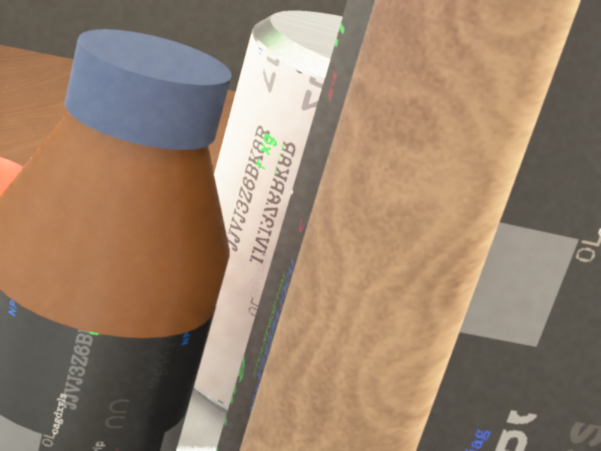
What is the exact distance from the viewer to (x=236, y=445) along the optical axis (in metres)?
0.302

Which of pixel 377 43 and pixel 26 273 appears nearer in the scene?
pixel 377 43

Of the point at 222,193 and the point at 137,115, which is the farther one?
the point at 222,193

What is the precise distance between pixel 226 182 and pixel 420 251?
0.613ft

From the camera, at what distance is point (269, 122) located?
1.040 feet

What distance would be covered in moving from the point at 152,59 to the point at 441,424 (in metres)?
0.087

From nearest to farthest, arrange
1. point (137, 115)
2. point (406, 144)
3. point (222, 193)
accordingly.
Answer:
point (406, 144)
point (137, 115)
point (222, 193)

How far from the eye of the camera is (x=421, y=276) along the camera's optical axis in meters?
0.152

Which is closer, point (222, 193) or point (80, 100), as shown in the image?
point (80, 100)

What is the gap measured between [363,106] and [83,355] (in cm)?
9.8

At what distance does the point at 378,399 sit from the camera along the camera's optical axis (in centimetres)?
15.9

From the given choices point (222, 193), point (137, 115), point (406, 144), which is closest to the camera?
point (406, 144)

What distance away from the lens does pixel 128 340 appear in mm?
225

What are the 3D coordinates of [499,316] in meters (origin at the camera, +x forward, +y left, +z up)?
(0.212, -0.036, -0.016)

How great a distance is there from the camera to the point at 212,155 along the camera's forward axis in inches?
119.36

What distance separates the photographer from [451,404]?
21.8cm

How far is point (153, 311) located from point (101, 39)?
53mm

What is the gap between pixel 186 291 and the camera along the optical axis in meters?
0.227

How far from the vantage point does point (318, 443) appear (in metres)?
0.162

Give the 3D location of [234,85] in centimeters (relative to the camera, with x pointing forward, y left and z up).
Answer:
(362.1, 20.3, 42.9)

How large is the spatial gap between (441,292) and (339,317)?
0.54 inches

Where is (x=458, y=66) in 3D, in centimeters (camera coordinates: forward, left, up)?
(14.2, -1.9, 1.9)

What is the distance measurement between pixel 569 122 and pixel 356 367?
6.6cm
